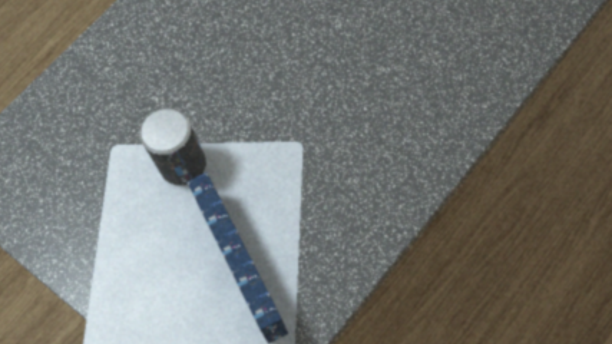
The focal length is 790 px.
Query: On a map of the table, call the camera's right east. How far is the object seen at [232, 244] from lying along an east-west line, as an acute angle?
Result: 64 degrees.
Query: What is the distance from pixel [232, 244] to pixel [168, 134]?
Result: 18.5 cm.
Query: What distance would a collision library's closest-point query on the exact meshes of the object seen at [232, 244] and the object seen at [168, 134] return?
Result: 3.4 cm.
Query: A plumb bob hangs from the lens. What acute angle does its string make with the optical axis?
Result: 28 degrees.
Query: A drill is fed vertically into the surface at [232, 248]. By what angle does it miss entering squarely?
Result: 0 degrees.
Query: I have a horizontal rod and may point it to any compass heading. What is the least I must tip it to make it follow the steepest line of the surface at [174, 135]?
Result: 1 degree.
